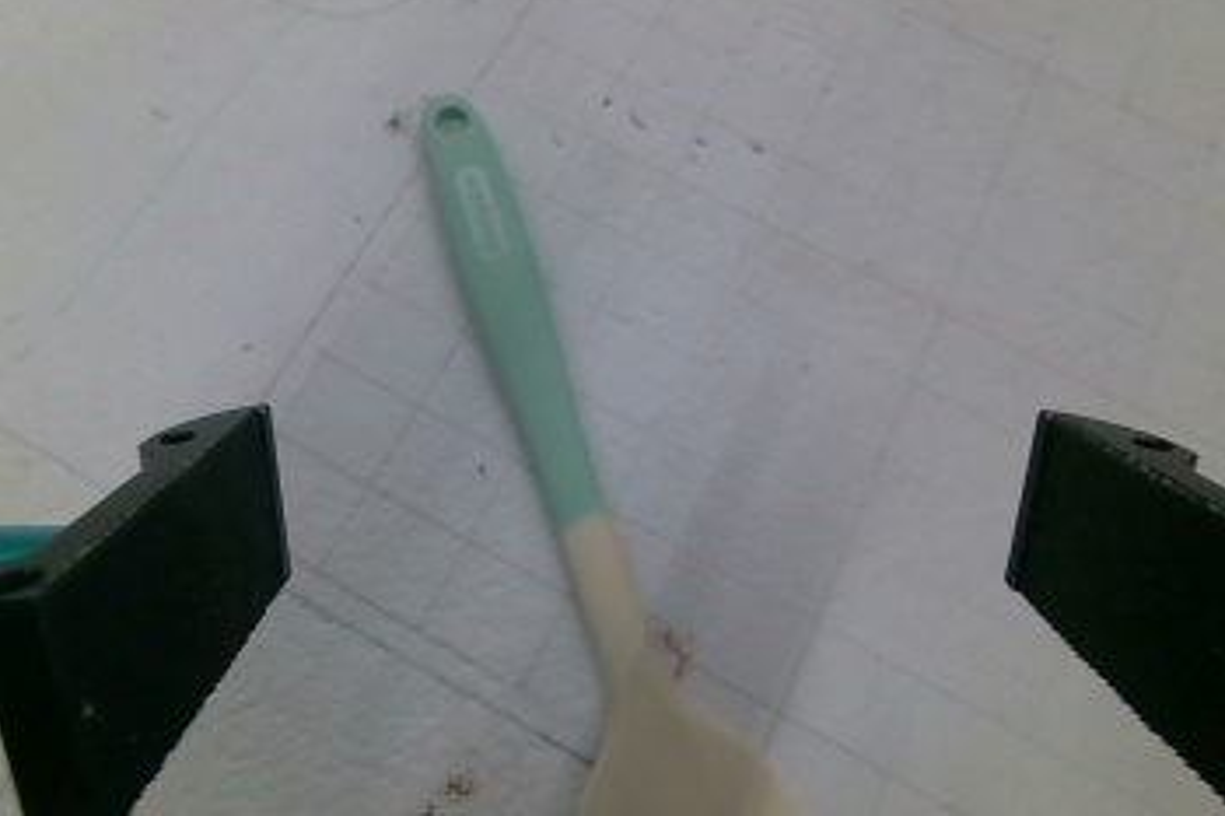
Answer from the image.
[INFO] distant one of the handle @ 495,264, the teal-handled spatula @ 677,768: the handle
